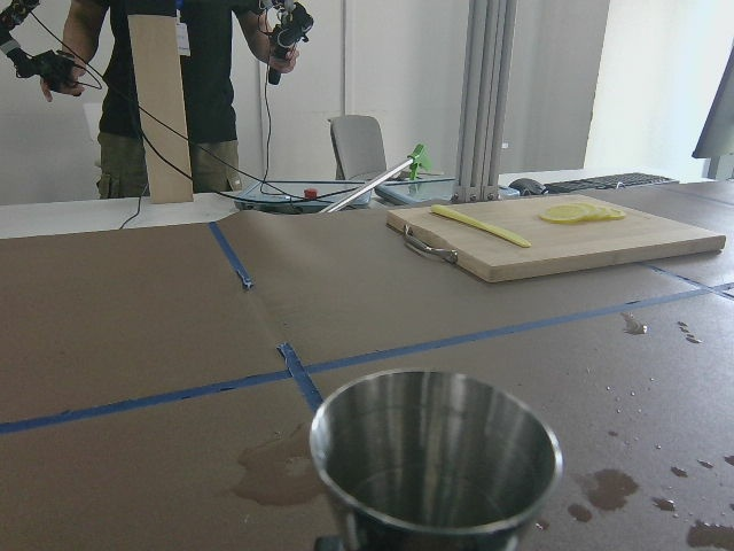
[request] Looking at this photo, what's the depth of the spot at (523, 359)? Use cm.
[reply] 37.2
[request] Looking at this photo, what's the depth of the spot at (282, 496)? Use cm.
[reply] 24.8
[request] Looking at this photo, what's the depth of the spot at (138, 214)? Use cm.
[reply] 112.6
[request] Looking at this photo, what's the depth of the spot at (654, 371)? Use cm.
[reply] 36.0
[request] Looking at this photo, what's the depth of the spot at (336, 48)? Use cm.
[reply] 254.0
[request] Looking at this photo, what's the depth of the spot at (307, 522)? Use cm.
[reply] 23.4
